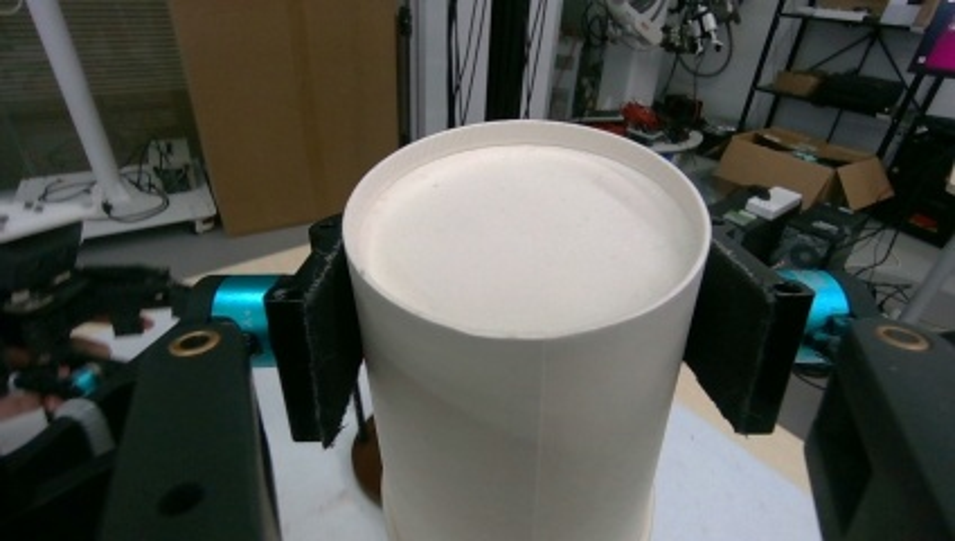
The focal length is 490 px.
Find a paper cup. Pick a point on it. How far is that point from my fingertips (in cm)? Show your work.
Where the fingertips would meet: pixel (515, 298), depth ≈ 11.2 cm
Paper cup: pixel (528, 226), depth ≈ 8.4 cm
Forward = object depth - fingertip depth = 8.4 - 11.2 = -2.8 cm
Right of the fingertips ≈ 0.0 cm
Down from the fingertips ≈ -1.4 cm
Total distance = √(forward² + right² + down²) = √((-2.8)² + 0.0² + (-1.4)²) = 3.1 cm
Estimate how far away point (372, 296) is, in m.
0.072
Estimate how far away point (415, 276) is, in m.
0.076
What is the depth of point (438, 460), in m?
0.082
